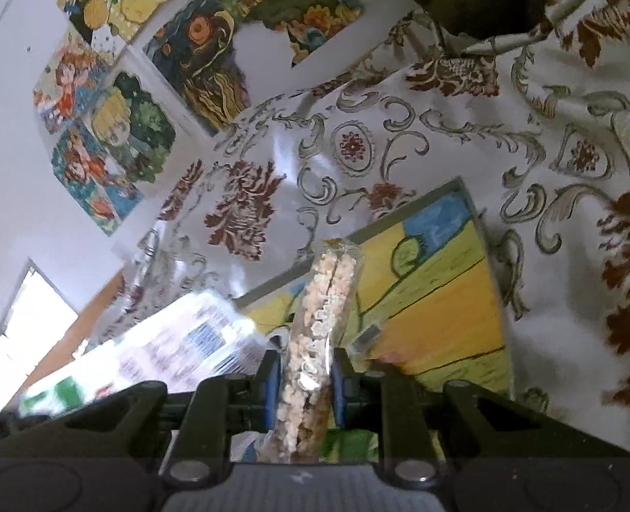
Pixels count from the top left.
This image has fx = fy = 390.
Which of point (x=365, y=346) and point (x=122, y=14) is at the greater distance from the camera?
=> Point (x=122, y=14).
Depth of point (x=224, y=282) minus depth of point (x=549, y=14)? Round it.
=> Point (x=224, y=282) sits 26 cm further back.
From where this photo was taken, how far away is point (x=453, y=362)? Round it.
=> It's roughly 24 cm from the lens.
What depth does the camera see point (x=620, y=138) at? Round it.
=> Somewhere near 20 cm.
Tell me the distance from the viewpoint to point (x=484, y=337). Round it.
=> Point (x=484, y=337) sits about 24 cm away.
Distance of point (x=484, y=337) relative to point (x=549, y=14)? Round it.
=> 35 cm
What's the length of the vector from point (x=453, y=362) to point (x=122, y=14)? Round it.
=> The distance is about 119 cm.
